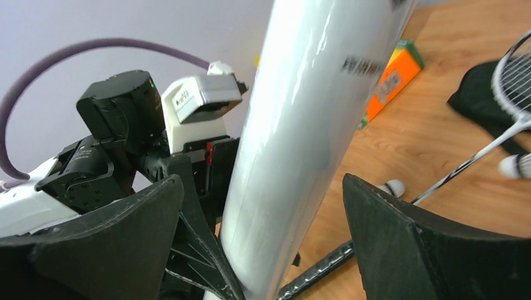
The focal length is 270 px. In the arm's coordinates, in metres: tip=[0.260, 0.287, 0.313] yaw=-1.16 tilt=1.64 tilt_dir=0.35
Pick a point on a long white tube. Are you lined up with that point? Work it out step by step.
Long white tube: at (332, 37)
Going straight down, the gripper lands: below the image
Offset right in the image ≈ 0.074 m
Offset up in the image ≈ 0.020 m
Image right, in the arm's axes = (cos(yaw), sin(yaw)) = (cos(-1.16), sin(-1.16)) = (0.399, -0.917)
Image up, in the arm's axes = (-sin(yaw), cos(yaw)) = (0.917, 0.399)
Move = offset right · image right + offset up · image up = 0.074 · (0.399, -0.917) + 0.020 · (0.917, 0.399) = (0.048, -0.060) m
Goal = tip + move = (0.260, 0.287) + (0.048, -0.060) = (0.308, 0.227) m
Length of the move = √(0.048² + (-0.060)²) = 0.077 m
Lined up (within 0.02 m)? 0.077 ≥ 0.02, so no
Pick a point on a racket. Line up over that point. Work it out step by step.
Racket: at (511, 76)
Going straight down, the gripper lands: below the image
Offset right in the image ≈ 0.201 m
Offset up in the image ≈ 0.224 m
Image right, in the arm's axes = (cos(yaw), sin(yaw)) = (cos(-1.16), sin(-1.16)) = (0.399, -0.917)
Image up, in the arm's axes = (-sin(yaw), cos(yaw)) = (0.917, 0.399)
Move = offset right · image right + offset up · image up = 0.201 · (0.399, -0.917) + 0.224 · (0.917, 0.399) = (0.286, -0.095) m
Goal = tip + move = (0.260, 0.287) + (0.286, -0.095) = (0.546, 0.192) m
Length of the move = √(0.286² + (-0.095)²) = 0.301 m
Already lined up (within 0.02 m)? 0.301 ≥ 0.02, so no
